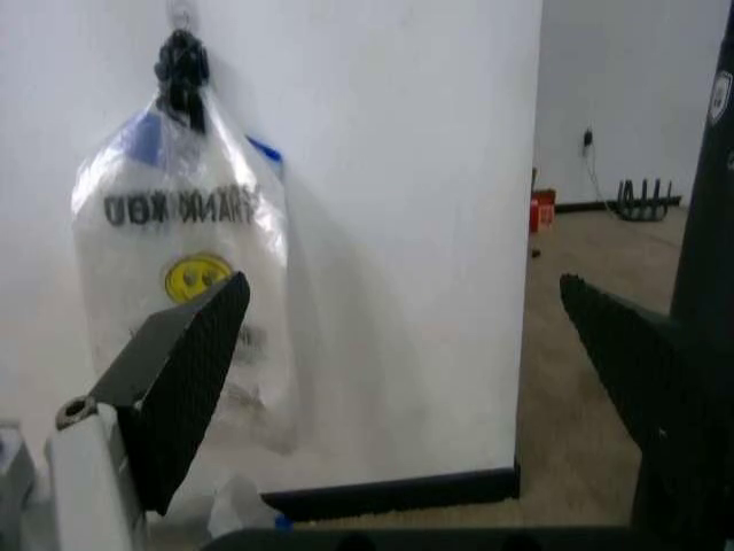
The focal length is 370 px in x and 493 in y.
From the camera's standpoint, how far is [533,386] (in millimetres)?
1015

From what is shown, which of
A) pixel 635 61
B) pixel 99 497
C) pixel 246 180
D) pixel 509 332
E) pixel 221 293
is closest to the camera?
pixel 99 497

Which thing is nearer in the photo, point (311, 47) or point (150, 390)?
point (150, 390)

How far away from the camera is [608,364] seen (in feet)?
0.325

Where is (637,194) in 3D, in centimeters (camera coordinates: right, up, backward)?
(192.1, 44.7, -258.9)

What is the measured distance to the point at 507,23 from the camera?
0.533m

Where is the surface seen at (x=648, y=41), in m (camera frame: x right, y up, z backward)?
(1.916, 1.195, -2.475)

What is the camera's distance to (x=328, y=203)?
0.574m

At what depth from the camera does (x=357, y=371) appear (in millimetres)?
636

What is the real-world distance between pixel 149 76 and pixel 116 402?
1.861 feet

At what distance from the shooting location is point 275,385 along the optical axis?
0.502 meters

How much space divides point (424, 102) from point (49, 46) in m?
0.524

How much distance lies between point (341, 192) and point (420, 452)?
1.244ft

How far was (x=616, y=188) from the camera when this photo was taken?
2.587 meters

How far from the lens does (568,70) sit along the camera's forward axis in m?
2.476

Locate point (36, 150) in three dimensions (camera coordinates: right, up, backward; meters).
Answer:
(-0.472, 0.139, -0.533)

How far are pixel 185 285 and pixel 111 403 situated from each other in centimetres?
52.2

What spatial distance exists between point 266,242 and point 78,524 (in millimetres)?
430

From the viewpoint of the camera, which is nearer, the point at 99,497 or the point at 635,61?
the point at 99,497

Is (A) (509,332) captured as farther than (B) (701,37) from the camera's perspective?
No

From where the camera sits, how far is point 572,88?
2.494m

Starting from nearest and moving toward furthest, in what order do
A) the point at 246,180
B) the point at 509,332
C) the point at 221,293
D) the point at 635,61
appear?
the point at 221,293 < the point at 246,180 < the point at 509,332 < the point at 635,61

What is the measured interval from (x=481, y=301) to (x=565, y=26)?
249.6 cm
